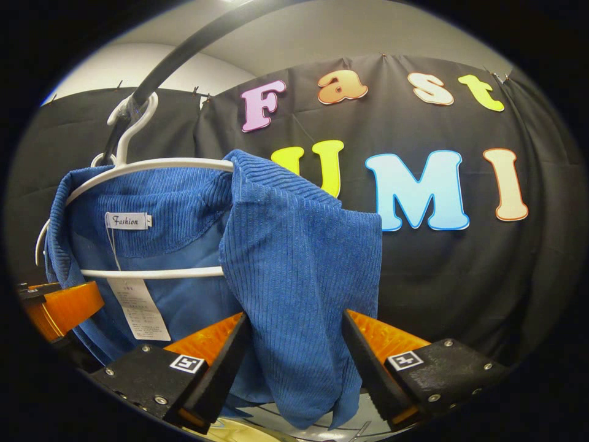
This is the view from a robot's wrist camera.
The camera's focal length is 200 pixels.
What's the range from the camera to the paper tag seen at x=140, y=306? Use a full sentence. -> The paper tag seen at x=140, y=306 has a depth from the camera of 13.5 centimeters.
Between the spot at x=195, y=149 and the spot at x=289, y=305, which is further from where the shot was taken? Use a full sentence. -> Comparing how far the spot at x=289, y=305 and the spot at x=195, y=149 are from the camera, the farther is the spot at x=195, y=149.
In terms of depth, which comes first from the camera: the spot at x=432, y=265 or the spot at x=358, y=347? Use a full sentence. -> Comparing how far the spot at x=432, y=265 and the spot at x=358, y=347 are from the camera, the nearer is the spot at x=358, y=347.
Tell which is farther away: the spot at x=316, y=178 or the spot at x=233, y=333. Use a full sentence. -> Of the spot at x=316, y=178 and the spot at x=233, y=333, the more remote from the camera is the spot at x=316, y=178.
